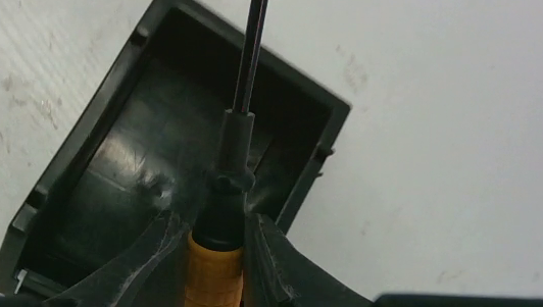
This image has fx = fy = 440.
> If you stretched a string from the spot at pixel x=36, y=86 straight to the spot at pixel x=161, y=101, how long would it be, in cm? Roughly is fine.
8
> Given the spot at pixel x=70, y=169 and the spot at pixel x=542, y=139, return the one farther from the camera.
spot at pixel x=542, y=139
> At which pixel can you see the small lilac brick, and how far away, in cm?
no small lilac brick in this image
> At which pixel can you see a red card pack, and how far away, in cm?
can't see any red card pack
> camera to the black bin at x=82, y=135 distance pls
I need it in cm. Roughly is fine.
20
